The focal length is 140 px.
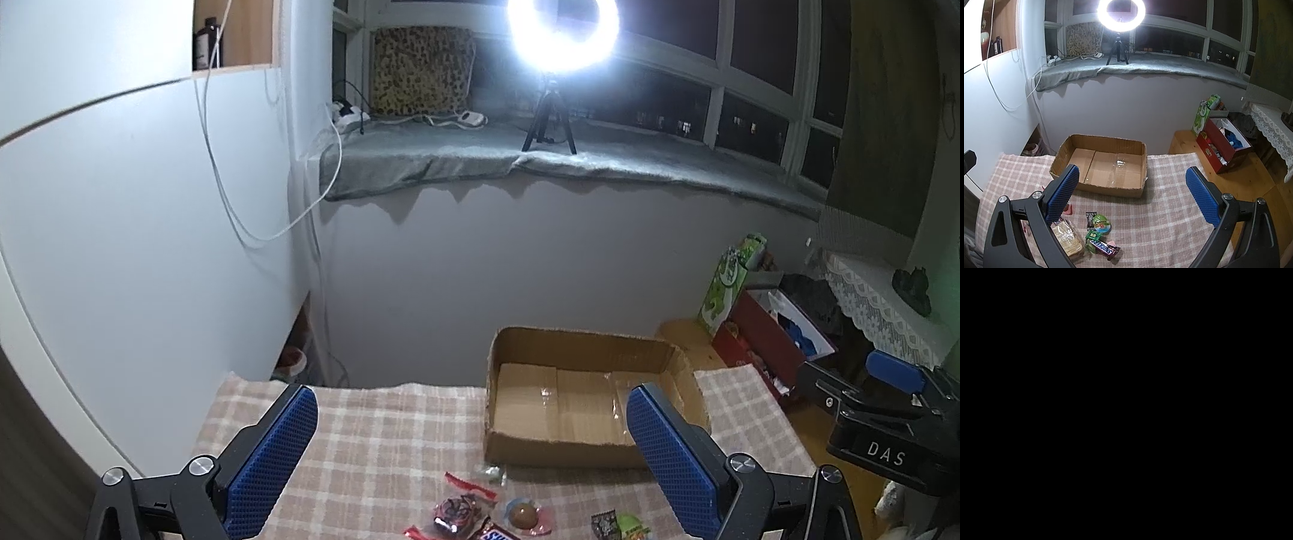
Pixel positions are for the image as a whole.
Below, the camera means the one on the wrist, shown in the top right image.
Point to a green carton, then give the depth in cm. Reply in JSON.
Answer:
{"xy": [1203, 117], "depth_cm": 82.2}

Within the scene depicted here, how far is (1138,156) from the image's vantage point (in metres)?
0.455

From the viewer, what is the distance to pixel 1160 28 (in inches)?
42.65

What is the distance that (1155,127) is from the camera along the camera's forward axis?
92.8 centimetres

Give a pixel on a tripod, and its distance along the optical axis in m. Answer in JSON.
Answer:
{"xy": [1119, 46], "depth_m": 0.691}

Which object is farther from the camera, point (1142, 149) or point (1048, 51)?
point (1048, 51)

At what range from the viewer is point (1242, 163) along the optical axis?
2.305 feet

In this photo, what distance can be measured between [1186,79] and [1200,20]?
110.7cm

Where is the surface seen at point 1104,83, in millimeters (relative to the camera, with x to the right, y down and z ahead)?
(-130, -274, 706)

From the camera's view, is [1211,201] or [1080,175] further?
[1080,175]

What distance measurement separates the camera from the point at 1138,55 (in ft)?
3.408

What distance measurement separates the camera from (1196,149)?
32.57 inches

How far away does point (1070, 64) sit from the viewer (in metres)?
0.770

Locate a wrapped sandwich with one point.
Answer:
(1066, 238)

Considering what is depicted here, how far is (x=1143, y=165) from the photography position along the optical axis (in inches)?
15.89

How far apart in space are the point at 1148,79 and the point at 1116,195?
2.001ft

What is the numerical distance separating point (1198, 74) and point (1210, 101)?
7.69 inches

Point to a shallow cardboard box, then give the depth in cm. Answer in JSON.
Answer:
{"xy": [1108, 164], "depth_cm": 43.3}

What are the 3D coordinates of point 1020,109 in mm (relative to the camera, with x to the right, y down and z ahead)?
(-612, -127, 594)

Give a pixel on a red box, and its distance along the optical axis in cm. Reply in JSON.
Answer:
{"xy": [1223, 147], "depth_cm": 64.5}

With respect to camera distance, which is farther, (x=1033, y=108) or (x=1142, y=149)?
(x=1033, y=108)

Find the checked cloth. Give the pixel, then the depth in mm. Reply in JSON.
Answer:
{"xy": [1164, 222], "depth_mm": 291}

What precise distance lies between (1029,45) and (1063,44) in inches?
25.24
